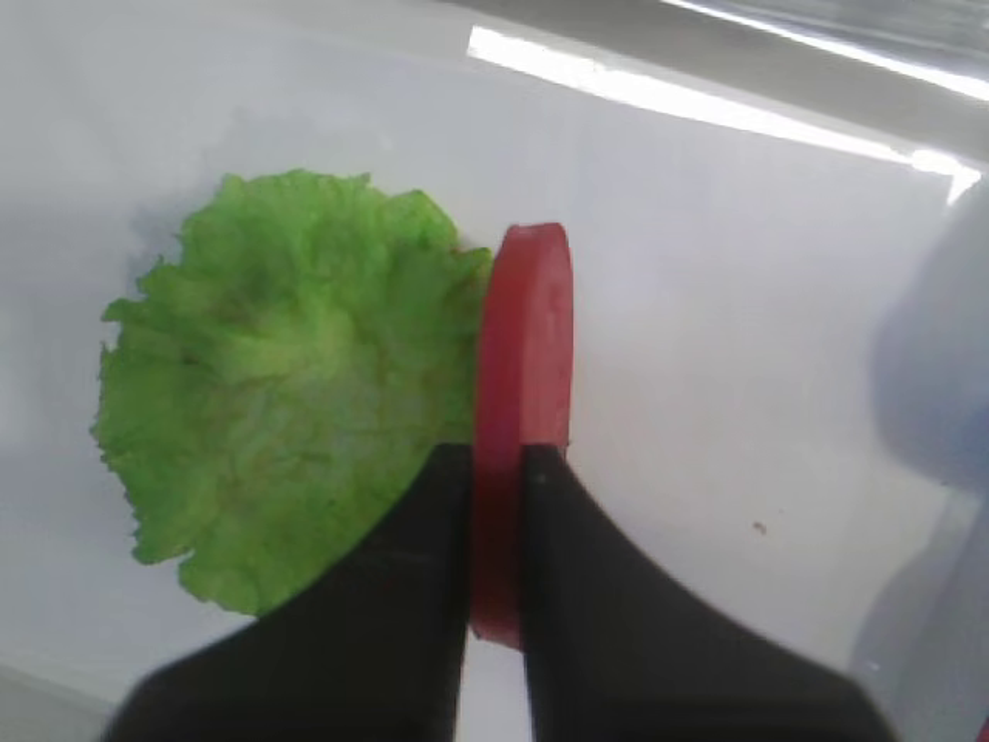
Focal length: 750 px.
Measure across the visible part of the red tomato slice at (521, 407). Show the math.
Physical span ≈ 7.1 cm
Edge pixels: (506, 644), (534, 225)
Span in the image = √((534 − 506)² + (644 − 225)²) = 420 px
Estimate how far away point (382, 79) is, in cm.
20.3
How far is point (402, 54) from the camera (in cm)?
20.1
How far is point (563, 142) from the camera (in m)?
0.200
